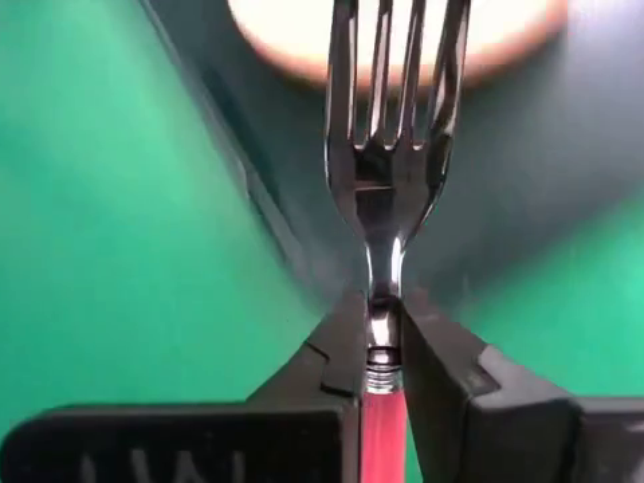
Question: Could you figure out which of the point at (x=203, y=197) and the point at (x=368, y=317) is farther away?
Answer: The point at (x=203, y=197)

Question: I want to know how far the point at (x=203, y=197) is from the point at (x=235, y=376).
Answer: Approximately 0.114 meters

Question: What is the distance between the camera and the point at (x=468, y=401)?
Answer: Approximately 0.057 meters

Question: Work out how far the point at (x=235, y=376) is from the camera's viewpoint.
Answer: Approximately 0.227 meters

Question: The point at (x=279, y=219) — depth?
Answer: Approximately 0.258 meters

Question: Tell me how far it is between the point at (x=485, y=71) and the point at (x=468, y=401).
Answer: Approximately 0.256 meters

